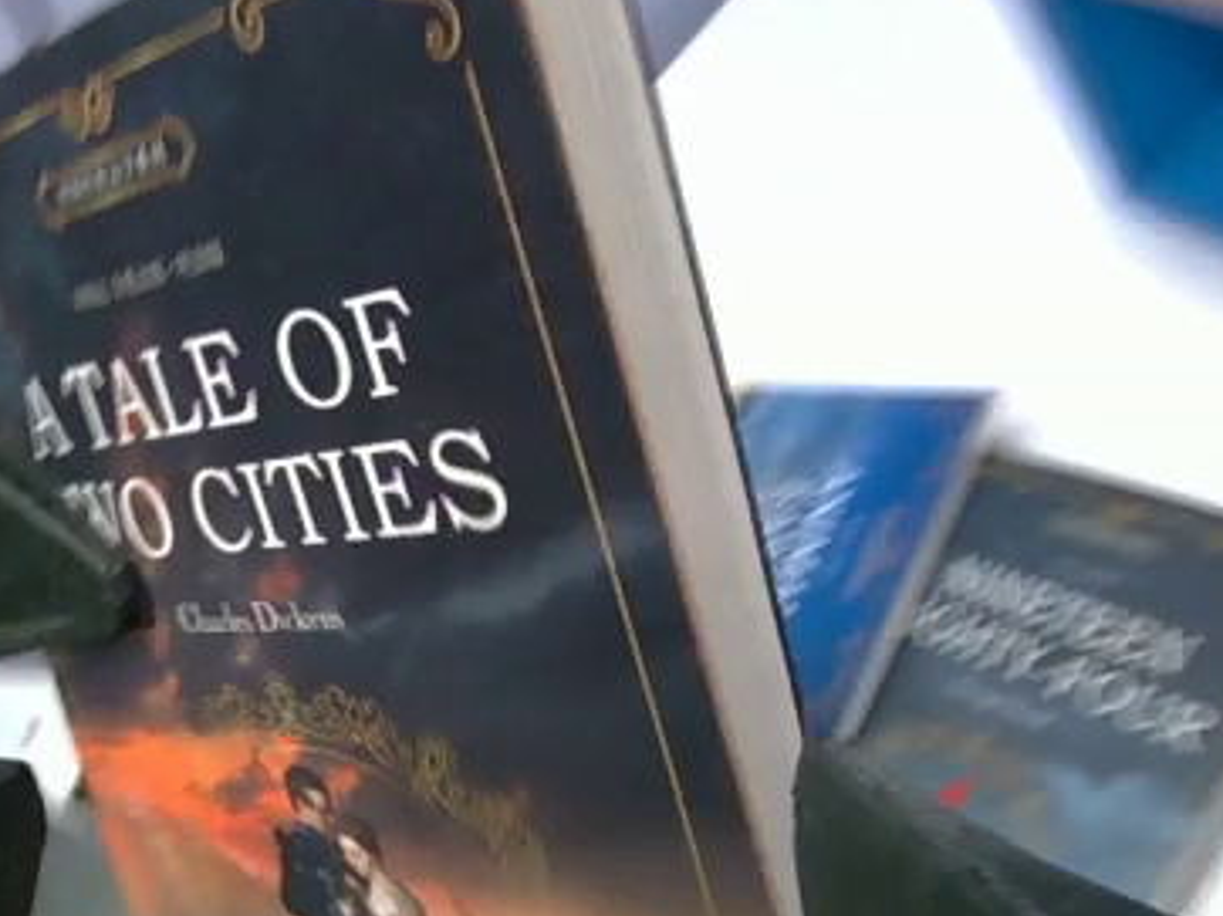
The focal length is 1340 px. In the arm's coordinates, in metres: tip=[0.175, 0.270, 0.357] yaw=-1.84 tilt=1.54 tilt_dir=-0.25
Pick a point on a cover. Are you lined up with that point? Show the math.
Cover: pixel (863, 468)
Going straight down, the gripper lands at: (573, 883)
Offset right in the picture ≈ -0.022 m (measured parallel to the ground, though from here the point appears right of the landing spot)
Offset up in the picture ≈ 0.277 m
Picture right, in the arm's axes = (cos(yaw), sin(yaw)) = (cos(-1.84), sin(-1.84)) = (-0.266, -0.964)
Picture up, in the arm's axes = (-sin(yaw), cos(yaw)) = (0.964, -0.266)
Move = offset right × picture right + offset up × picture up = -0.022 × (-0.266, -0.964) + 0.277 × (0.964, -0.266) = (0.273, -0.052) m
Target = tip + move = (0.175, 0.270) + (0.273, -0.052) = (0.448, 0.218) m
Distance to move = √(0.273² + (-0.052)²) = 0.278 m
Lined up (within 0.02 m)? 0.278 ≥ 0.02, so no
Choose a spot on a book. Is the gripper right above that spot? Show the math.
Book: pixel (1103, 660)
Going straight down, the gripper lands at: (573, 883)
Offset right in the picture ≈ 0.033 m
Offset up in the picture ≈ 0.168 m
Picture right, in the arm's axes = (cos(yaw), sin(yaw)) = (cos(-1.84), sin(-1.84)) = (-0.266, -0.964)
Picture up, in the arm's axes = (-sin(yaw), cos(yaw)) = (0.964, -0.266)
Move = offset right × picture right + offset up × picture up = 0.033 × (-0.266, -0.964) + 0.168 × (0.964, -0.266) = (0.153, -0.077) m
Target = tip + move = (0.175, 0.270) + (0.153, -0.077) = (0.328, 0.193) m
Distance to move = √(0.153² + (-0.077)²) = 0.171 m
Lined up (within 0.02 m)? 0.171 ≥ 0.02, so no
